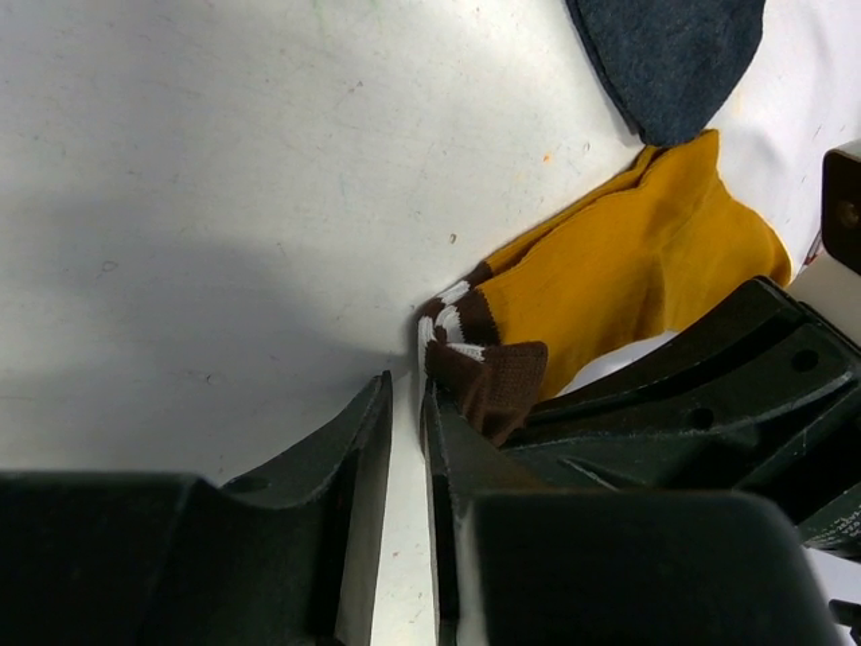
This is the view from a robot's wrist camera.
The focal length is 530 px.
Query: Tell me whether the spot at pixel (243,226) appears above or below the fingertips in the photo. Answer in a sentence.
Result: In the photo, the spot at pixel (243,226) is above the fingertips.
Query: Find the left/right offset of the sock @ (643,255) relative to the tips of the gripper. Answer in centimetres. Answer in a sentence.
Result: Lining my fingers up with the sock @ (643,255) takes a sideways move of 9.7 cm to the right.
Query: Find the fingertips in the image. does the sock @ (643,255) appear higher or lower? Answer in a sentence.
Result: In the image, the sock @ (643,255) appears higher than the fingertips.
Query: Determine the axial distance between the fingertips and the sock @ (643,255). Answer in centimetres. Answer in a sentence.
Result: Along where the gripper points, the separation between its tips and the sock @ (643,255) is 8.7 cm.
